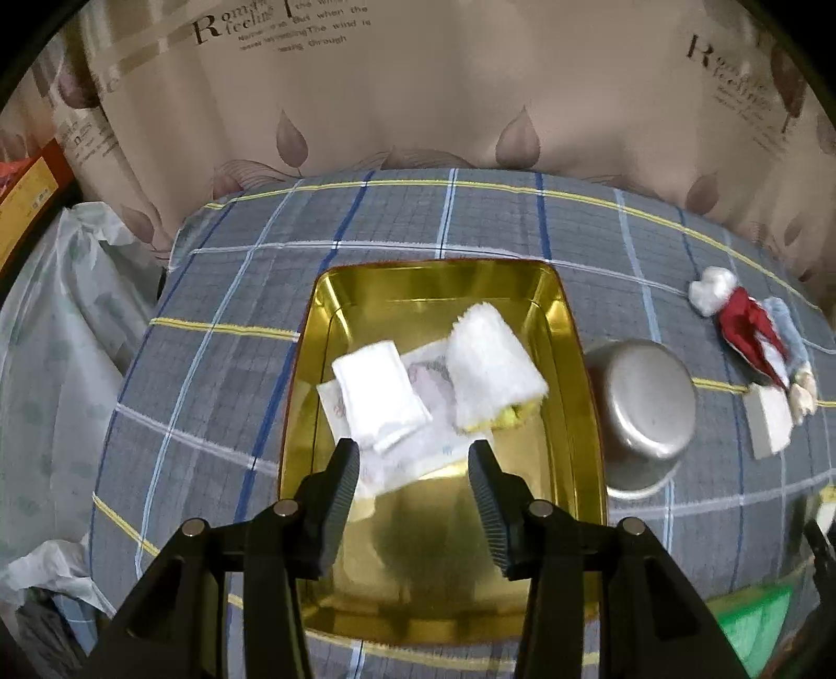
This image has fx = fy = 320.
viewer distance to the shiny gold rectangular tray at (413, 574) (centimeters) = 16.8
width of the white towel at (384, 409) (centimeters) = 4.4
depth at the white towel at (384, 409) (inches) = 7.3
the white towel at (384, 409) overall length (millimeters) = 62
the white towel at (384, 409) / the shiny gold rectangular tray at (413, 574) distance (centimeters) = 10.8
